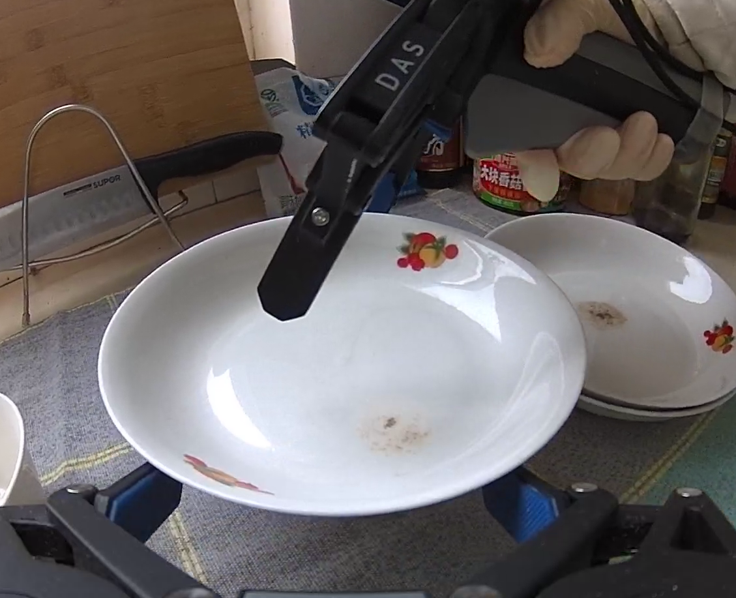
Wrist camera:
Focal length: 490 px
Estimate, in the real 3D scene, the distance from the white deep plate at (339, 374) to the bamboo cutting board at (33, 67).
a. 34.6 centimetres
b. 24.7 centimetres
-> a.
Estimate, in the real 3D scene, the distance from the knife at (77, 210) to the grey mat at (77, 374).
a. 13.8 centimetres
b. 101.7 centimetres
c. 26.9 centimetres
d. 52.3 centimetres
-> a.
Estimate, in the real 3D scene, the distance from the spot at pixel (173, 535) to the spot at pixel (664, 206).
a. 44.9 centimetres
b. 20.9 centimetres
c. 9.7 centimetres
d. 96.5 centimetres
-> a.
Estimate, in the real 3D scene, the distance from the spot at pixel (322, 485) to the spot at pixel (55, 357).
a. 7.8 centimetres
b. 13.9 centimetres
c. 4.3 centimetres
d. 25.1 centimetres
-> d.
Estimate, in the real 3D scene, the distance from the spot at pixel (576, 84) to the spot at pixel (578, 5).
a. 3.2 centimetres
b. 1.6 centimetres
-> a.
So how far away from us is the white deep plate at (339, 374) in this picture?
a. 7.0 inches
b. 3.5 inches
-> a.
